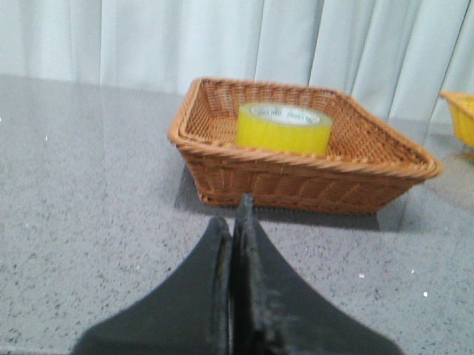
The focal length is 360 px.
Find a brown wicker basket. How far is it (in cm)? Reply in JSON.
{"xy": [371, 164], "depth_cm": 29.6}
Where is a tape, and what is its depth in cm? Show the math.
Location: (282, 127)
Edge pixels: (237, 122), (329, 133)
Size in pixels = sqrt((329 - 237)^2 + (133 - 122)^2) = 93 px
Actual size ≈ 10.5 cm
Depth = focal length * actual size / size in pixels = 360 * 10.5 / 93 = 40.6 cm
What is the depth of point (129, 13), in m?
0.705
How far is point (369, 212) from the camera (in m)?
0.351
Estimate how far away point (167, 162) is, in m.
0.421
